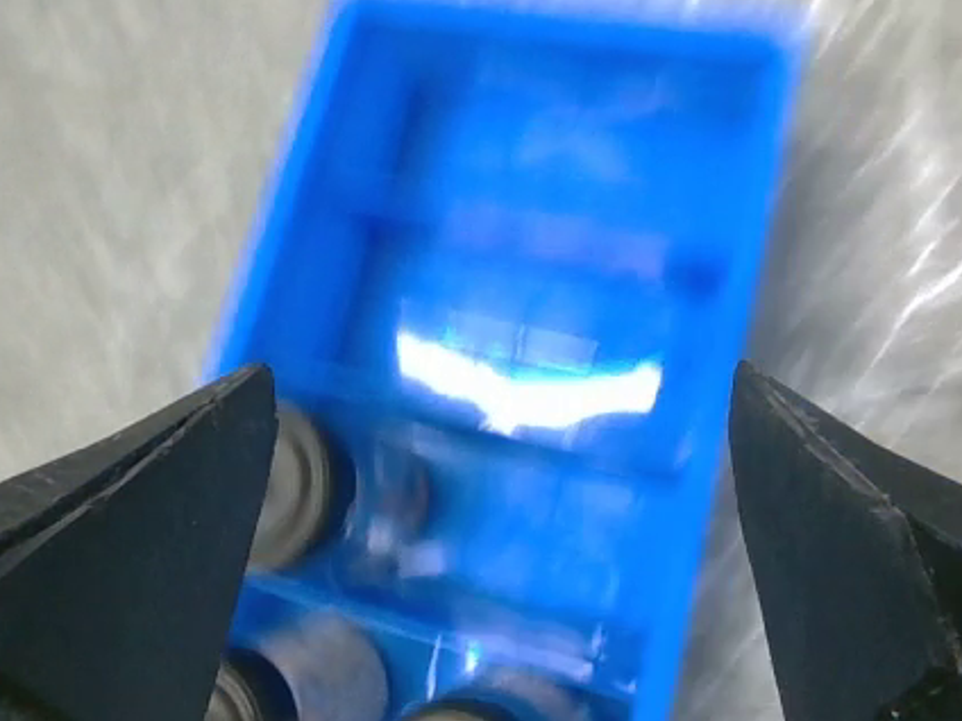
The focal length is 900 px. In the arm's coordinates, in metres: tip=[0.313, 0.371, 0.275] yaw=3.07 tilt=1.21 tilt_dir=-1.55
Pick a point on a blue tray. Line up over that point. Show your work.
Blue tray: at (498, 275)
Spot straight below the gripper: (658, 505)
Error right in the image ≈ -0.073 m
Error up in the image ≈ 0.109 m
Image right, in the arm's axes = (cos(yaw), sin(yaw)) = (cos(3.07), sin(3.07)) = (-0.997, 0.072)
Image up, in the arm's axes = (-sin(yaw), cos(yaw)) = (-0.072, -0.997)
Move = error right · image right + error up · image up = -0.073 · (-0.997, 0.072) + 0.109 · (-0.072, -0.997) = (0.065, -0.114) m
Goal = tip + move = (0.313, 0.371) + (0.065, -0.114) = (0.378, 0.257) m
Length of the move = √(0.065² + (-0.114)²) = 0.131 m
Lined up to begin with (within 0.02 m)? 0.131 ≥ 0.02, so no
